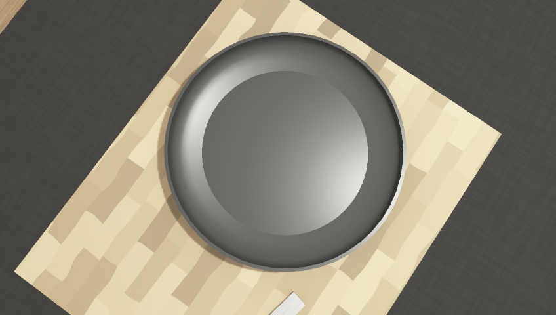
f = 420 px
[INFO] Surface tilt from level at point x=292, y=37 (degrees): 71
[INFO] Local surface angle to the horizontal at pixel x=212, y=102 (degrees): 16
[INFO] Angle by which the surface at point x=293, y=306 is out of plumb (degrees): 90
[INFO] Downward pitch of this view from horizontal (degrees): 82
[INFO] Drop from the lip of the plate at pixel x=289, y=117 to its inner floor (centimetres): 2.5
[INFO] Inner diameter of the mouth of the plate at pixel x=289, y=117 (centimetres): 26.5
